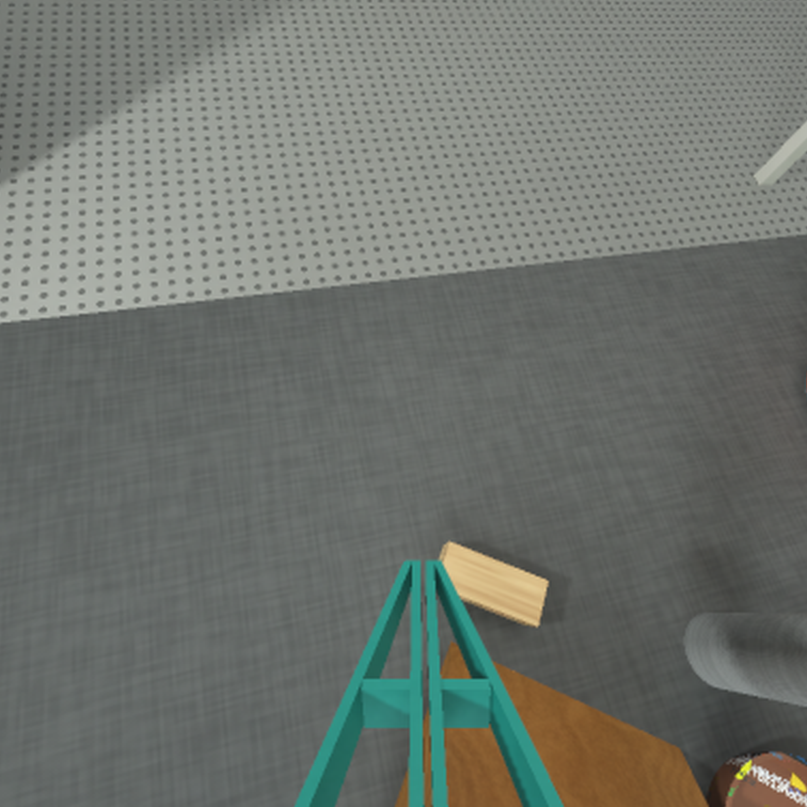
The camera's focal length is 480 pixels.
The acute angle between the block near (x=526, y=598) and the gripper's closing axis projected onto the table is 21 deg.
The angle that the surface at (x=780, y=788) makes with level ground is 0 deg.
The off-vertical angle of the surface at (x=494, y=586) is 90 deg.
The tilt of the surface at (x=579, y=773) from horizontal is 53 deg.
